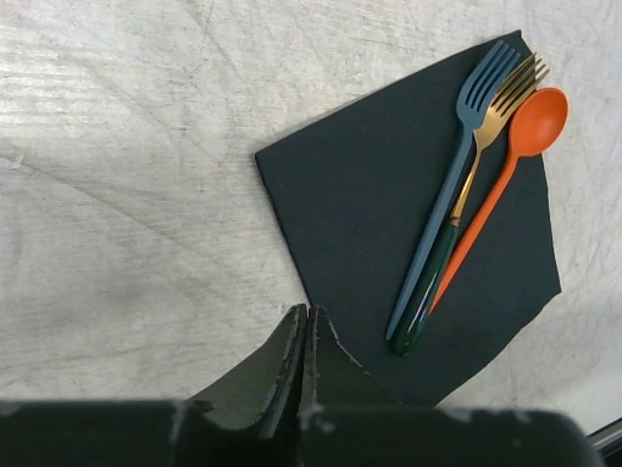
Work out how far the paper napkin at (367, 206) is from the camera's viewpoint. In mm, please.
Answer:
256
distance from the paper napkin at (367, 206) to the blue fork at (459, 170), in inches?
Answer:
2.5
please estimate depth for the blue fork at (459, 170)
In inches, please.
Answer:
10.8
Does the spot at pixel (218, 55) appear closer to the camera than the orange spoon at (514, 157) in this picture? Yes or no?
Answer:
yes
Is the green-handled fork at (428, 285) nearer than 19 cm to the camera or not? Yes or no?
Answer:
no
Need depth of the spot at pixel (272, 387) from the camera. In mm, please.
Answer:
84
